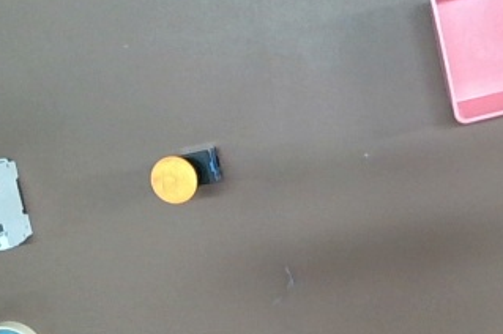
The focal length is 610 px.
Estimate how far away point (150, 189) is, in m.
0.574
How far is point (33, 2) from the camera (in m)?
0.538
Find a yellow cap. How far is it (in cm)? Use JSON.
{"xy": [174, 177], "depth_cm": 48.8}
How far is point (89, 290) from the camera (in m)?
0.600
